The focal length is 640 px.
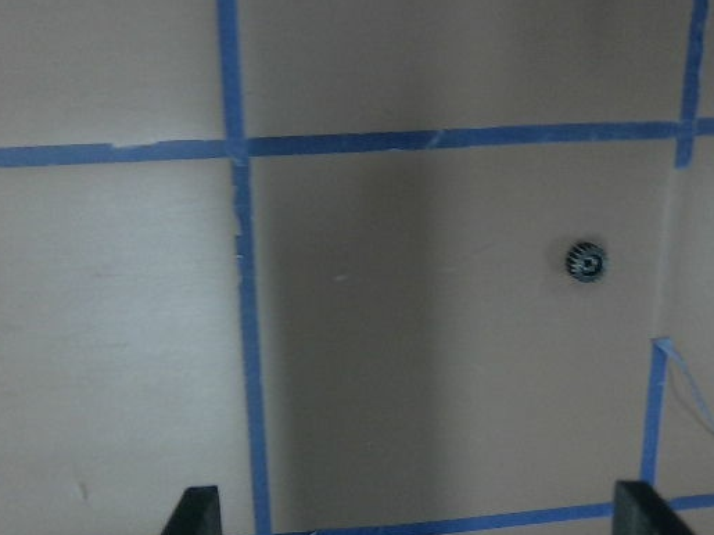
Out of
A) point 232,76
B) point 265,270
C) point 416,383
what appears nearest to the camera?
point 232,76

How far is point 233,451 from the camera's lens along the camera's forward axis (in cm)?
38.2

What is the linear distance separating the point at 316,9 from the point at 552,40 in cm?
12.3

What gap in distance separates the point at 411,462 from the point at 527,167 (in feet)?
0.619

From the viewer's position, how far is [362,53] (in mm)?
329

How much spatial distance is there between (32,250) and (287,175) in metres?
0.142

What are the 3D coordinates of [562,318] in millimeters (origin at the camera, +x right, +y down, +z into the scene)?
(120, 30, 375)

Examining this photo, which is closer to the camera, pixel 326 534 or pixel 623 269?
pixel 623 269

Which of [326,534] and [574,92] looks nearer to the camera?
[574,92]

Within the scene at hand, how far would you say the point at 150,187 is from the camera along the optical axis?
34.0 cm

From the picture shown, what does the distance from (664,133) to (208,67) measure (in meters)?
0.246

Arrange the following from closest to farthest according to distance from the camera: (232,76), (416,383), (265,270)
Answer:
(232,76)
(265,270)
(416,383)

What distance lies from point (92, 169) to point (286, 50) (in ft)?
0.387

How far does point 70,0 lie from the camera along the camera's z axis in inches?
12.35

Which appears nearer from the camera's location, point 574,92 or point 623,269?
point 574,92

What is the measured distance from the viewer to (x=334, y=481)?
392mm

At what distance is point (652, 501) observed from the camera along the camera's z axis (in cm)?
13.1

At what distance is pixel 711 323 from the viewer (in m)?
0.383

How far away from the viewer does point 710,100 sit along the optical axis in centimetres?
34.7

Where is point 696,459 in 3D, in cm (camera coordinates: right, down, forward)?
(21.6, 12.2, 40.7)

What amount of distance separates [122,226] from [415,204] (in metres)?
0.157

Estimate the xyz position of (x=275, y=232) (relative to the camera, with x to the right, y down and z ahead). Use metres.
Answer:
(-0.044, -0.019, 0.350)

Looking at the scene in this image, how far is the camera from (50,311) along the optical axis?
353 millimetres
